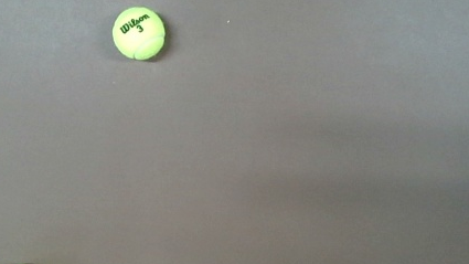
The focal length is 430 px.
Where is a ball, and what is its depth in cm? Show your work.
Location: (139, 30)
Opposite edges: (139, 7), (139, 59)
Span in the image = 59 - 7 = 52 px
Physical span: about 6.6 cm
Depth = focal length * physical span / span in the image = 430 * 6.6 / 52 = 54.6 cm
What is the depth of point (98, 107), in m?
0.620
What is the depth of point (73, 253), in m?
0.658
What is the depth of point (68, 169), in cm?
63.6
